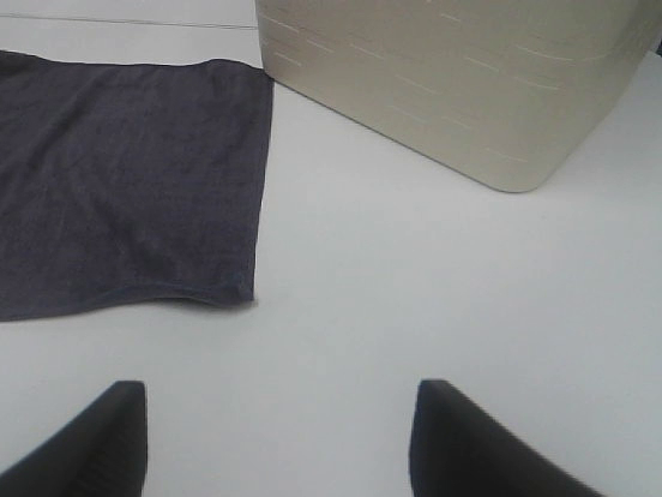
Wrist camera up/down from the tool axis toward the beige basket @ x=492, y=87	up
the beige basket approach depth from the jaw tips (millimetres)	366
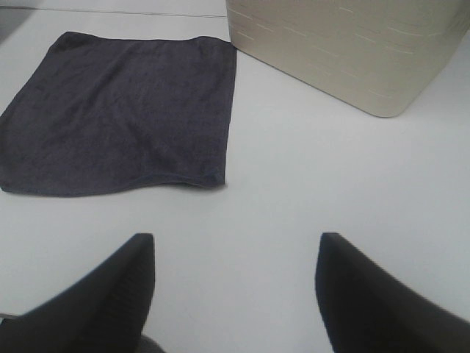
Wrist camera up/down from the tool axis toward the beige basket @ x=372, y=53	up
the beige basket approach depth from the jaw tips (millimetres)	363
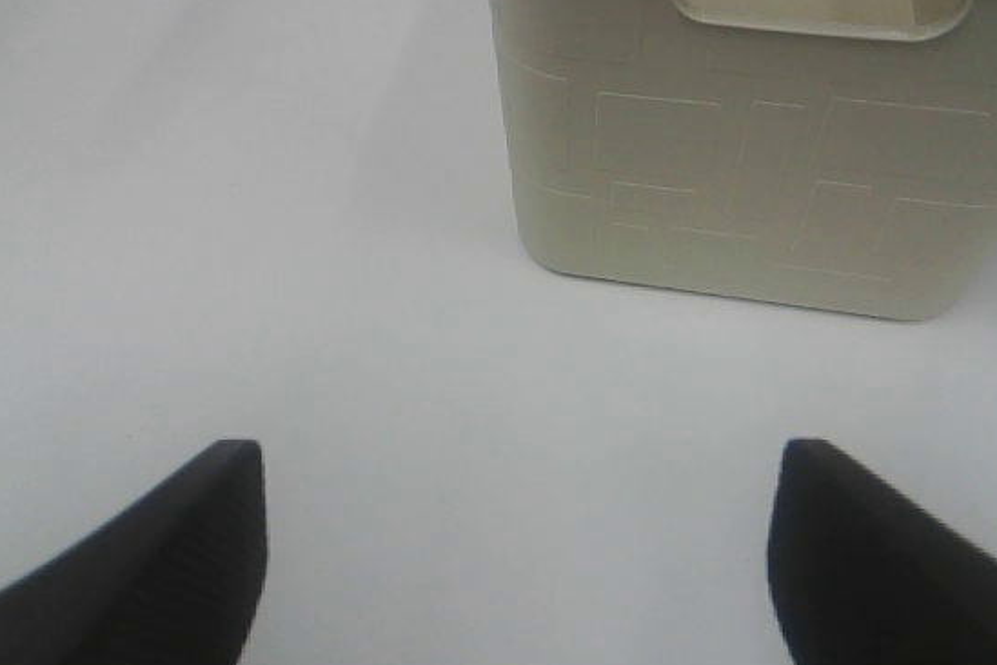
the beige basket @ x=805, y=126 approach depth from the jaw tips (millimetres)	232
